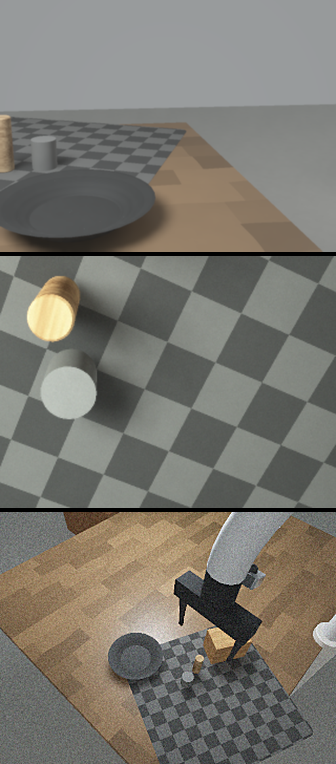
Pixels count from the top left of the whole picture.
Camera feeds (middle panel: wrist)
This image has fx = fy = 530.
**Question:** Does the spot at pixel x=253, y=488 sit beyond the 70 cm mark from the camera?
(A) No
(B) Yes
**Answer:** (A)

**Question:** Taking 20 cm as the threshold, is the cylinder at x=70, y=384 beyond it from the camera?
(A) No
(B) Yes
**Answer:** (B)

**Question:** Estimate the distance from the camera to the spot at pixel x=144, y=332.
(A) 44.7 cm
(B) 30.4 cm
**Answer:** (B)

